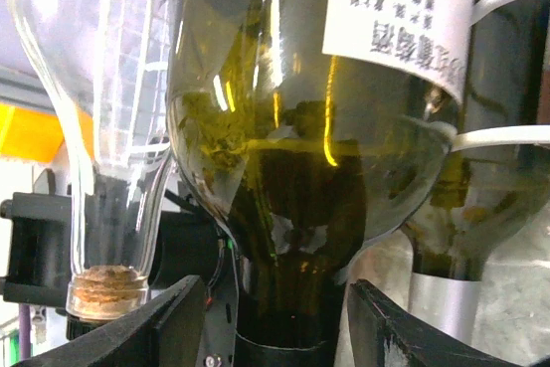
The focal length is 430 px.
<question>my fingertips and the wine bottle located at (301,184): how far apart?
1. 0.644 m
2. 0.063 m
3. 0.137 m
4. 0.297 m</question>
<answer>2. 0.063 m</answer>
